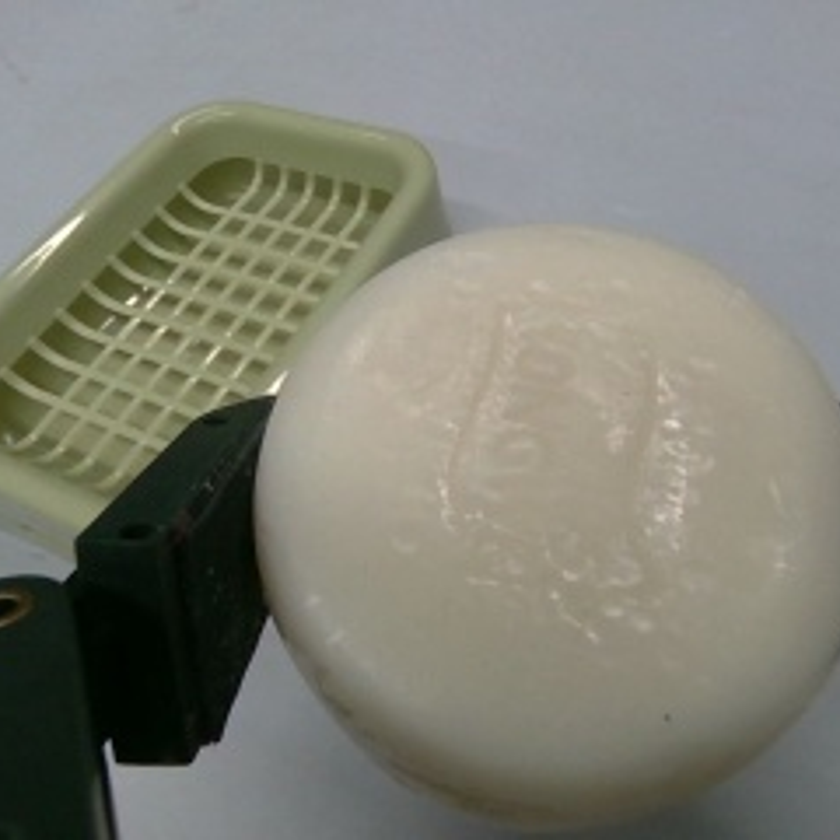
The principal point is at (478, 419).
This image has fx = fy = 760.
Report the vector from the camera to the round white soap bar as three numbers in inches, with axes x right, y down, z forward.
(0.3, 0.4, 2.8)

